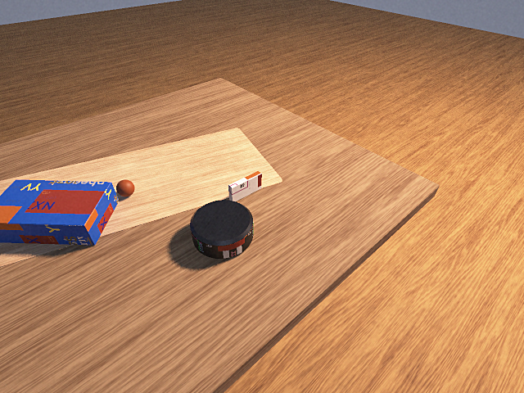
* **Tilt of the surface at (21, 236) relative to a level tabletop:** 90°
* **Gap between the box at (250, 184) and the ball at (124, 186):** 152 millimeters
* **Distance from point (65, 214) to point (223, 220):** 211 millimeters
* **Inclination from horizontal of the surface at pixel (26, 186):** 0°
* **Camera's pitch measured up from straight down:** 48°
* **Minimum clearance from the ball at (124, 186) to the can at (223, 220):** 128 millimeters
